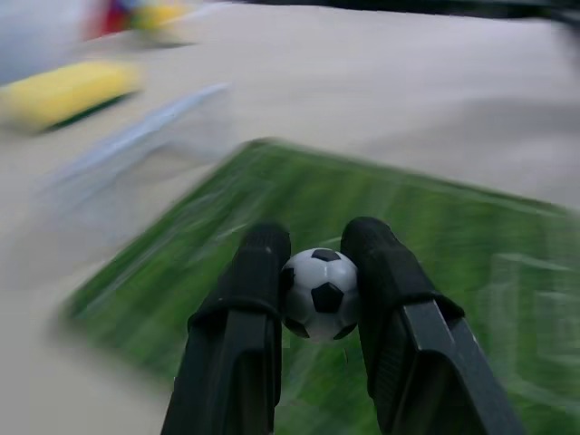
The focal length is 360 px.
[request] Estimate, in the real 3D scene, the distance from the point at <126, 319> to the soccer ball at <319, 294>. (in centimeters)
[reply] 13.5 centimeters
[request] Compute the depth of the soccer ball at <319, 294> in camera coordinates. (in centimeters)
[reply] 7.8 centimeters
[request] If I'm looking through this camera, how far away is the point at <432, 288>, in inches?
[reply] 2.6 inches
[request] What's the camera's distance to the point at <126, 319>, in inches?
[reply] 6.9 inches
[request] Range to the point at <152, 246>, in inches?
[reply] 8.6 inches
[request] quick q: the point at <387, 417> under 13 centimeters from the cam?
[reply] yes
